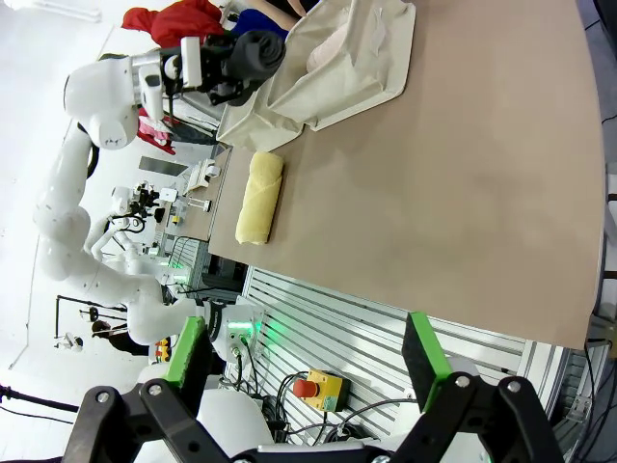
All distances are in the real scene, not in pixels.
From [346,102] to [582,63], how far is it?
1.302ft

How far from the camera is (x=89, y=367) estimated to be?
12.486ft

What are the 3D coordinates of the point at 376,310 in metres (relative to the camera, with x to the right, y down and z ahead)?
(0.130, 0.138, 0.658)

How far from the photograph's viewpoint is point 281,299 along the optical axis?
0.982 metres

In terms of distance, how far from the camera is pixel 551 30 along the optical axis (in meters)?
0.293

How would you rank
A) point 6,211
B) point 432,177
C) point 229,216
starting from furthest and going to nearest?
point 6,211, point 229,216, point 432,177

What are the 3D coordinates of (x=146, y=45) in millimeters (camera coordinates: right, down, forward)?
(-2412, -2847, 4255)

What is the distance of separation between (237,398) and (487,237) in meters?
0.313

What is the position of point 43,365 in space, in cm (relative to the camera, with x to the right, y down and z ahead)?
(-348.5, 166.4, 344.8)

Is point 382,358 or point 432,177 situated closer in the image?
point 432,177

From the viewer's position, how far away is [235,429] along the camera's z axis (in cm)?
29.2

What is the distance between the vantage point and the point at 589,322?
23.1 cm

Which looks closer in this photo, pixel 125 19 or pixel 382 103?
pixel 382 103

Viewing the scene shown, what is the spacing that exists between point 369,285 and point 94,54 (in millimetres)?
5406

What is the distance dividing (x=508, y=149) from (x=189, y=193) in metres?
2.491

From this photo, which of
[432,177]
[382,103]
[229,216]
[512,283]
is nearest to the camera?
[512,283]

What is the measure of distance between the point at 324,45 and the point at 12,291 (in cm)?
493.4

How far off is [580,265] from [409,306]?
0.216m

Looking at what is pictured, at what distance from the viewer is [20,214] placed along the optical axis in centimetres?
346.4

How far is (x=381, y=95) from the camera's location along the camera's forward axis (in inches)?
20.87

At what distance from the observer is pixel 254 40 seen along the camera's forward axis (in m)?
0.504

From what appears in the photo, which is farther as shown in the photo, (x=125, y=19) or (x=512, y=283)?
(x=125, y=19)

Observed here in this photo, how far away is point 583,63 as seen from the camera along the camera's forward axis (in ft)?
0.847
